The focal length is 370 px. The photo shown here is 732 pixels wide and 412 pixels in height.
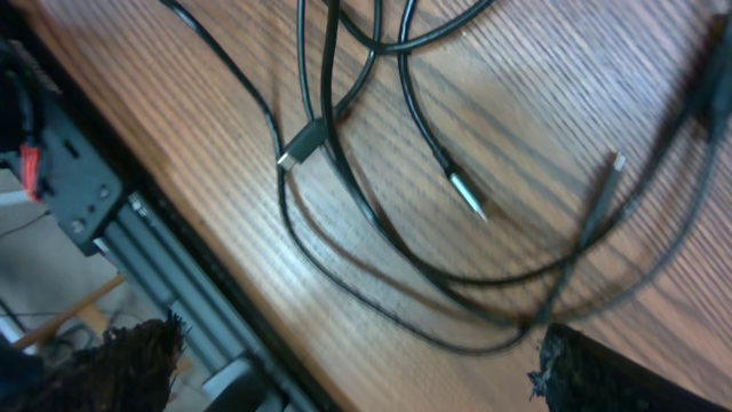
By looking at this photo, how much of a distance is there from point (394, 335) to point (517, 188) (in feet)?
0.38

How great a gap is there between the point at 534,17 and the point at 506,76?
1.05 inches

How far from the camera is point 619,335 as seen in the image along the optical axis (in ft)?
0.61

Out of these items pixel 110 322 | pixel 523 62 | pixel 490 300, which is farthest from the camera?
pixel 110 322

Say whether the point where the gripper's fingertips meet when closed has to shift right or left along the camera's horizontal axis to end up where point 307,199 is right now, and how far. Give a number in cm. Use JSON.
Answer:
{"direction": "left", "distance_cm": 3.3}

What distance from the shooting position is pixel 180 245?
0.796 ft

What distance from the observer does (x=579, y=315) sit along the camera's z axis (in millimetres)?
189

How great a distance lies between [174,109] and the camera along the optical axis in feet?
0.79

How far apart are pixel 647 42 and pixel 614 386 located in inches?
5.94

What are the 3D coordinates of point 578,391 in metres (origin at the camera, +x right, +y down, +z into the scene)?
(0.047, 0.041, 0.081)

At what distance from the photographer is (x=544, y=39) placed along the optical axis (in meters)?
0.17

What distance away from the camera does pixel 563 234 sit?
0.18m

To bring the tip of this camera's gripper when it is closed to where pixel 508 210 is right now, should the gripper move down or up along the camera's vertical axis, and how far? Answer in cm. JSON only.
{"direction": "up", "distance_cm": 3.2}

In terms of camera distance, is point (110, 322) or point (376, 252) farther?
point (110, 322)

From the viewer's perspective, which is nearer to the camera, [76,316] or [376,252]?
[376,252]

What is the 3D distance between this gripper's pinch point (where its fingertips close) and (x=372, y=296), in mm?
132

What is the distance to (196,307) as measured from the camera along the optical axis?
249 mm

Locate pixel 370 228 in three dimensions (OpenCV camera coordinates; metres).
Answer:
(0.004, 0.014, 0.215)

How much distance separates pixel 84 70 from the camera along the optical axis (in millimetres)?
256

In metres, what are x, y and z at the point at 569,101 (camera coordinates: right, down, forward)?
(0.094, -0.047, 0.168)

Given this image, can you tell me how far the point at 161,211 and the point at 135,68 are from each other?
95mm

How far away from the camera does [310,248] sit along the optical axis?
9.10 inches

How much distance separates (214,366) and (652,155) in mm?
287

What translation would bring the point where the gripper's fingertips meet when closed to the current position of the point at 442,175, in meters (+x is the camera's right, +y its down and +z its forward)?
(0.042, -0.050, 0.100)

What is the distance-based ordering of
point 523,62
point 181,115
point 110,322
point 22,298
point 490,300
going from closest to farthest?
point 523,62, point 490,300, point 181,115, point 110,322, point 22,298

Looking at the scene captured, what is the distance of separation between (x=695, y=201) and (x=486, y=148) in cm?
9.2

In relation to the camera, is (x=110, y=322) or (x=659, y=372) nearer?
(x=659, y=372)
